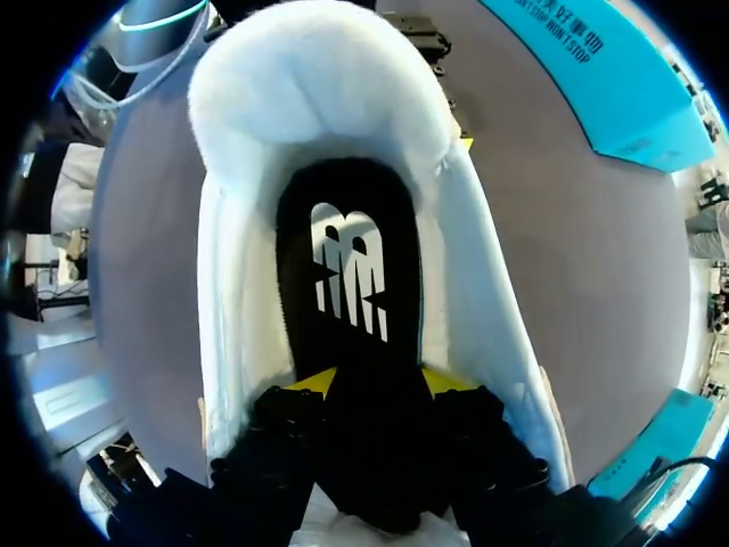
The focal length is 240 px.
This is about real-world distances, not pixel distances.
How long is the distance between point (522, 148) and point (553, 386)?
181 mm

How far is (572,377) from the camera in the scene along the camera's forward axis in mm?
136

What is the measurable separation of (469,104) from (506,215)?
0.300 ft

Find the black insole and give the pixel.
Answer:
[353,268]

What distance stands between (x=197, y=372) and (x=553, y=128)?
35.4 cm

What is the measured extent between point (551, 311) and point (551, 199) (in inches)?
3.17

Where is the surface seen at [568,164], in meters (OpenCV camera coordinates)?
(0.155, -0.095, 0.135)

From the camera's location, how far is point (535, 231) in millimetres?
135

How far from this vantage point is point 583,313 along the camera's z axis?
135 millimetres

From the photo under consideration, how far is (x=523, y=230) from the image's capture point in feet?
0.44

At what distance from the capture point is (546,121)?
135 millimetres

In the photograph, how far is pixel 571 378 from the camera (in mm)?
136

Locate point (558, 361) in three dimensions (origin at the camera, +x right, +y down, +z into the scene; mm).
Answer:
(133, 61, 136)

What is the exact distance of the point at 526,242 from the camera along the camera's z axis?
5.33 inches

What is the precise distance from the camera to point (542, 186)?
13.5 cm
